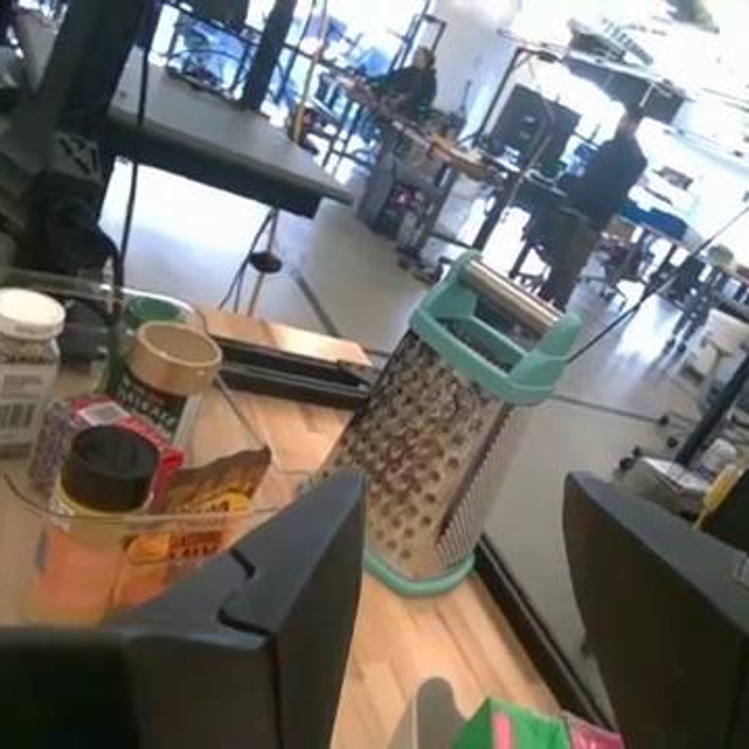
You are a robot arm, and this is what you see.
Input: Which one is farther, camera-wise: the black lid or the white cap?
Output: The white cap.
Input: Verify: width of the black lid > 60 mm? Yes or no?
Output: No.
